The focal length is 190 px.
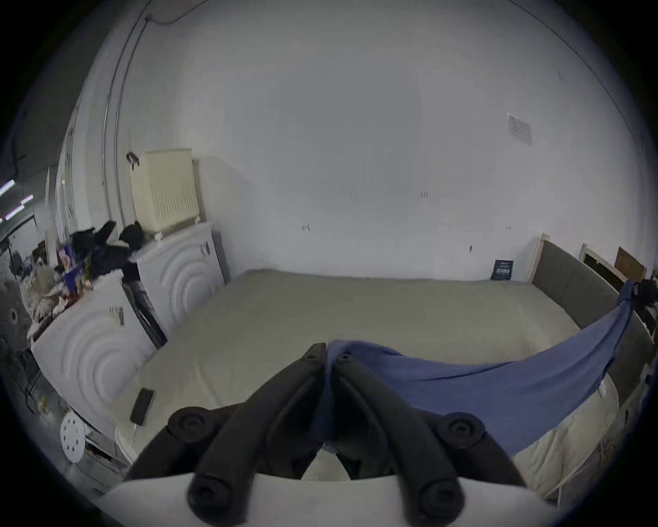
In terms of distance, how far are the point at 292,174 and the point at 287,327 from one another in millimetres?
778

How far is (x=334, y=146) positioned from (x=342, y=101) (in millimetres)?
261

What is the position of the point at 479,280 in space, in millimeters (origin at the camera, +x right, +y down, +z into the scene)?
(934, 102, 978)

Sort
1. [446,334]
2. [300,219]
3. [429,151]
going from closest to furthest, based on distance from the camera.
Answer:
[446,334] < [429,151] < [300,219]

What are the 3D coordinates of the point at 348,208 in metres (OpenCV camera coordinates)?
(0.103, -0.300, 1.003)

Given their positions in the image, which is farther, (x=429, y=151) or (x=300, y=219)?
(x=300, y=219)

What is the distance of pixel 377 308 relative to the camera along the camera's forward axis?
2.712 ft

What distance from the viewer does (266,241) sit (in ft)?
3.846

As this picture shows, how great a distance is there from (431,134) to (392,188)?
368 mm

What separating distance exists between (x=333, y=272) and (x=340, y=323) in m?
0.456

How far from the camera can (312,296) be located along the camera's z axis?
932 mm

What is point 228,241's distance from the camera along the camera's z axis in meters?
1.227

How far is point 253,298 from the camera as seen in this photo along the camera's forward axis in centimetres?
91.6

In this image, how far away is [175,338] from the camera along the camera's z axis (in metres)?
0.621

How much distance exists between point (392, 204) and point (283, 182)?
23.87 inches

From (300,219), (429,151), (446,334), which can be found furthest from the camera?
(300,219)

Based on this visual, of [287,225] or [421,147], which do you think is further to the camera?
[287,225]

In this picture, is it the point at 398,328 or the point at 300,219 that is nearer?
the point at 398,328

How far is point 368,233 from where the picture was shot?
103.8cm

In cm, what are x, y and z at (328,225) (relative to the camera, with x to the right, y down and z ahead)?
(-0.7, -21.3, 106.3)

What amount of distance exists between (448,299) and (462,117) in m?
0.974

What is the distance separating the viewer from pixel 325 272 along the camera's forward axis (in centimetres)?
118.4

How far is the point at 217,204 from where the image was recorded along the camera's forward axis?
44.36 inches
